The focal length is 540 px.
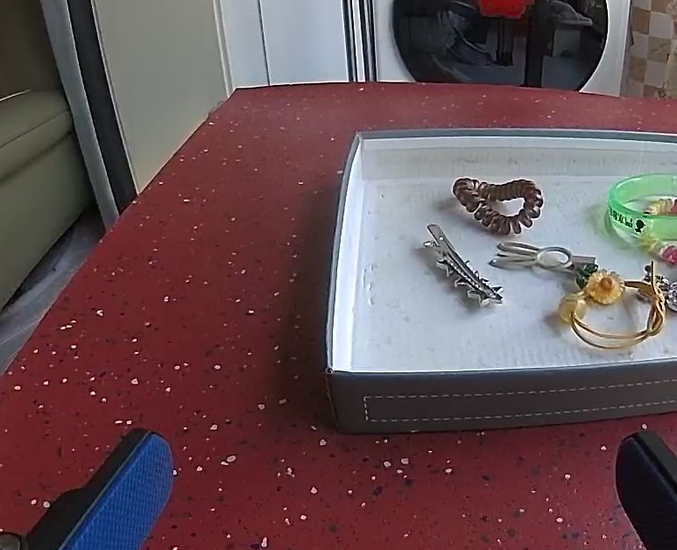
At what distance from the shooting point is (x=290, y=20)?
3.853 ft

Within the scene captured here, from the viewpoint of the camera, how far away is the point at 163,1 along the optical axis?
2.882 feet

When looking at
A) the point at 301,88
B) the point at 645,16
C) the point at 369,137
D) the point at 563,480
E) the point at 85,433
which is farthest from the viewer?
the point at 645,16

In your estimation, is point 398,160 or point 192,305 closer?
point 192,305

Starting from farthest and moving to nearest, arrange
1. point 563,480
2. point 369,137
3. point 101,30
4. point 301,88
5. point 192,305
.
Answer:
point 101,30 → point 301,88 → point 369,137 → point 192,305 → point 563,480

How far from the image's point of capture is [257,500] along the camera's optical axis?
0.19 meters

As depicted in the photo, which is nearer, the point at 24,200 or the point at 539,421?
the point at 539,421

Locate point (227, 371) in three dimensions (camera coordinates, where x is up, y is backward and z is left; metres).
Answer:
(-0.044, -0.244, 0.052)

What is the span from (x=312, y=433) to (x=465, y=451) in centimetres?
6.1

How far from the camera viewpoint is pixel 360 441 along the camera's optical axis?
20.5 centimetres

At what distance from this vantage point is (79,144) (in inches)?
43.09

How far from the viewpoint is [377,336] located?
9.72 inches

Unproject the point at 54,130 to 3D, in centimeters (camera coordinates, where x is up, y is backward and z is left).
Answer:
(30.0, -100.1, 60.4)

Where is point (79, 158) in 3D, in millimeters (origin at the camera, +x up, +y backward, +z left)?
(266, -1127, 602)

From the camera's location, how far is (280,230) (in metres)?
0.33

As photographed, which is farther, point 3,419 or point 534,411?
point 3,419

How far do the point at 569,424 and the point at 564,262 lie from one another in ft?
0.34

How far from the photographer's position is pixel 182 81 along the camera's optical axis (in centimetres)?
97.9

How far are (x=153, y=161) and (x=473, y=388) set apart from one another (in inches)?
41.64

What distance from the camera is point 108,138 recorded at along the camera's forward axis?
42.17 inches

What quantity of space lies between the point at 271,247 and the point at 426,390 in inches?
6.34

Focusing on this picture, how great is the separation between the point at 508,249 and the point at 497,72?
3.391 feet

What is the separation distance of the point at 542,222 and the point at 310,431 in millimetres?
185
